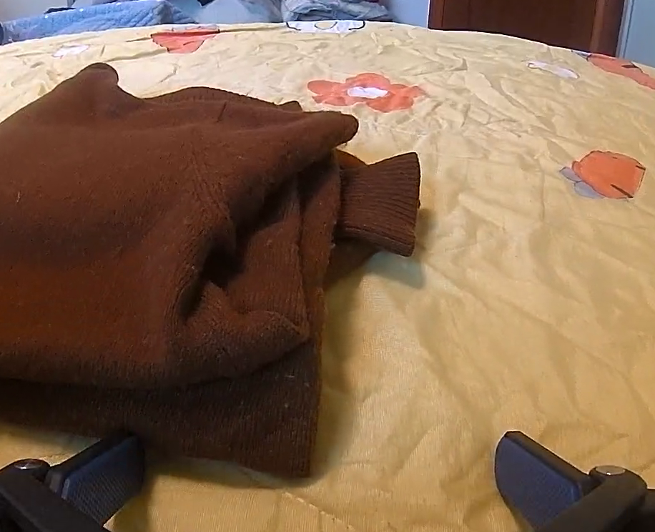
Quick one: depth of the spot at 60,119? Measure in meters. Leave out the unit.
0.250
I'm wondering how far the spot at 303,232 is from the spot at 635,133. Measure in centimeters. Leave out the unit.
34.6
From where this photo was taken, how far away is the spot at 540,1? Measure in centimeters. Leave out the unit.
216.2
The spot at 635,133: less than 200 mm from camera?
no
